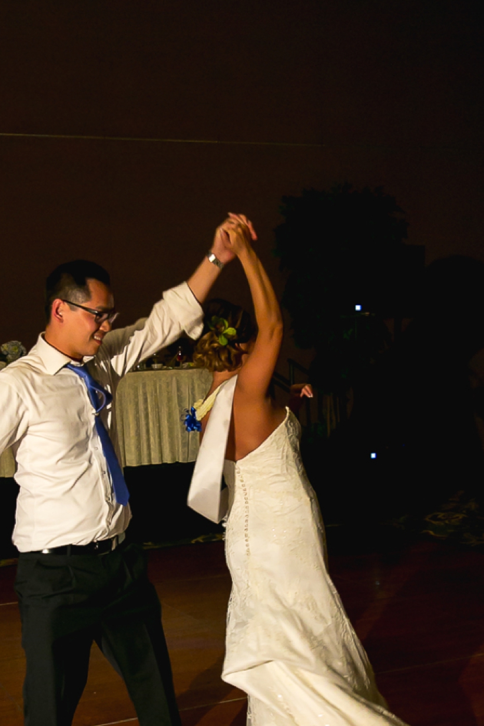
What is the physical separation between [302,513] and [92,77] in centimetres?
644

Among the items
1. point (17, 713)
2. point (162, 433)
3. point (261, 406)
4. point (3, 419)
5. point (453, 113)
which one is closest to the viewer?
point (3, 419)

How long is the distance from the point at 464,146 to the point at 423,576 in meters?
5.70

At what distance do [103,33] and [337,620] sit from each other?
22.6 feet

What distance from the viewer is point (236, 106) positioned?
918 cm

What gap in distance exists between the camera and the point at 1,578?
19.8 ft

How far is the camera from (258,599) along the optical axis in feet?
10.1

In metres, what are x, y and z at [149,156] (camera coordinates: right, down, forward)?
(-0.85, -1.89, 8.81)

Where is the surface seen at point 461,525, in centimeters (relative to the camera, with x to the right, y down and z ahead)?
(161, 120, 721)

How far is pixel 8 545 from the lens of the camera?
6.64 metres

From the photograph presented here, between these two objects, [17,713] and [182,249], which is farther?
[182,249]

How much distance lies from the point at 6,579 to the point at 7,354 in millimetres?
2255

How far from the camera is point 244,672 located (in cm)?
303

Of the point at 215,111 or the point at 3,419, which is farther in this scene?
the point at 215,111

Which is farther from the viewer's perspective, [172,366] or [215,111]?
[215,111]

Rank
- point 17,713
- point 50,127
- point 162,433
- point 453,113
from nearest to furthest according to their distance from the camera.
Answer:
point 17,713 < point 162,433 < point 50,127 < point 453,113

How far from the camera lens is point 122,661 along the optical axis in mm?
2796

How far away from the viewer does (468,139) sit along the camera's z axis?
33.4 ft

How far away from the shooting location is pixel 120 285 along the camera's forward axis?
8685 mm

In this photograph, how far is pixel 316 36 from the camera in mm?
9502

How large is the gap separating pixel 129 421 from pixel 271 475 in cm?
379

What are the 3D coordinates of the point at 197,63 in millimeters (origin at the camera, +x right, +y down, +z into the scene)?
(-418, -2793, 9002)

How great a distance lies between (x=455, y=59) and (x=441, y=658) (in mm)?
7376
